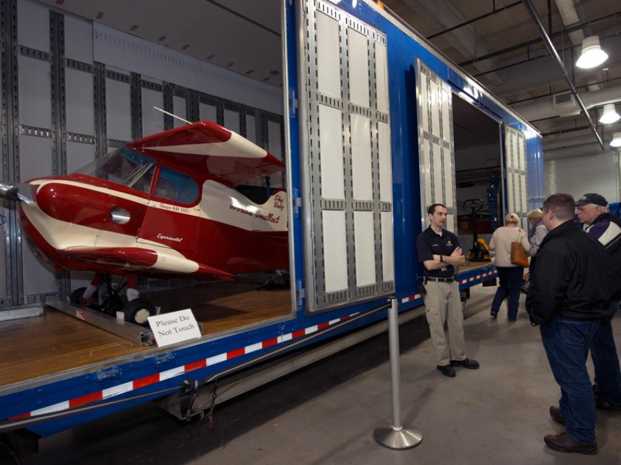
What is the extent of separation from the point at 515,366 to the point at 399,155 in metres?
2.89

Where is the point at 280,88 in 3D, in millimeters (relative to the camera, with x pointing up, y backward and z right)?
(3113, -7996, -649)

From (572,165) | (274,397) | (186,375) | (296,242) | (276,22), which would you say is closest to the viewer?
(186,375)

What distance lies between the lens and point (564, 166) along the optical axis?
19.7 metres

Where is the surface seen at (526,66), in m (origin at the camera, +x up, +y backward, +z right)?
(4.53, -10.12, 5.91)

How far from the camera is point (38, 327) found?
3299 millimetres

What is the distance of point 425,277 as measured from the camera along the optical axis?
4363 millimetres

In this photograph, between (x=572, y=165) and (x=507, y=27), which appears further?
(x=572, y=165)

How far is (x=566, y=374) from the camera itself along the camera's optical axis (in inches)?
102

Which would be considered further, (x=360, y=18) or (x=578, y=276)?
(x=360, y=18)

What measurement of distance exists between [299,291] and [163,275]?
1.50 meters

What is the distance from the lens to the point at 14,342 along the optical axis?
279 centimetres

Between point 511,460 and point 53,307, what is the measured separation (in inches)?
185

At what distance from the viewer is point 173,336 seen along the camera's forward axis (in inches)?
96.3

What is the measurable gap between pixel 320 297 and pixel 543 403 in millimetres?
2321

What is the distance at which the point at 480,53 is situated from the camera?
32.3 ft

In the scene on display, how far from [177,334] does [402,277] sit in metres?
2.74

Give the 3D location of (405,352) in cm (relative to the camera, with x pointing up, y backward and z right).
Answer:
(-166, -512, 132)

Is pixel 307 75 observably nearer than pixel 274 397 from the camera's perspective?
Yes

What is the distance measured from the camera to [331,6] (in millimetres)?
3455

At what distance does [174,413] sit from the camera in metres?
2.45

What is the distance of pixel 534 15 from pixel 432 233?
180 inches

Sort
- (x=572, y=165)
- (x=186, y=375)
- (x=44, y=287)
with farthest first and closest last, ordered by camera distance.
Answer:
(x=572, y=165) → (x=44, y=287) → (x=186, y=375)
